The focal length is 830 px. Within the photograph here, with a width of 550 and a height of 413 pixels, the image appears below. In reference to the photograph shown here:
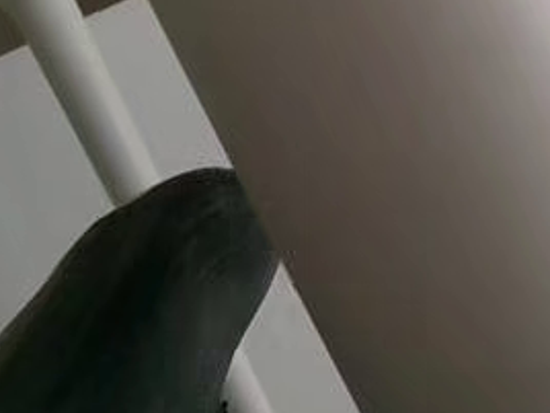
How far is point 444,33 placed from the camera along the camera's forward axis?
60 mm

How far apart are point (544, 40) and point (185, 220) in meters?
0.037

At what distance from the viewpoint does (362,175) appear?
6.5 centimetres

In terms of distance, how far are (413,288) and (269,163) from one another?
0.015 m

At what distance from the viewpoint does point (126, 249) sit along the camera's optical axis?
0.077 m

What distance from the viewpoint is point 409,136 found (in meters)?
0.063

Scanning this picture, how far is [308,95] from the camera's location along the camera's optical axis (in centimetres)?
6.4

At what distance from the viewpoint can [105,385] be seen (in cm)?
6.8

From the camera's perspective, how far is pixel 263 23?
0.063 m

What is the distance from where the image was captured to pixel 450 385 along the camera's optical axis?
0.224 ft

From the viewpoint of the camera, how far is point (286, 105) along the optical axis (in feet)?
0.215

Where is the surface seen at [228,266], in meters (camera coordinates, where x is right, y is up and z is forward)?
(-0.004, -0.006, 0.084)

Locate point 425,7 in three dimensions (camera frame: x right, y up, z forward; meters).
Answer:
(0.011, 0.015, 0.060)

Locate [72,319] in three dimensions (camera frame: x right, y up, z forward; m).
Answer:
(-0.016, -0.009, 0.071)
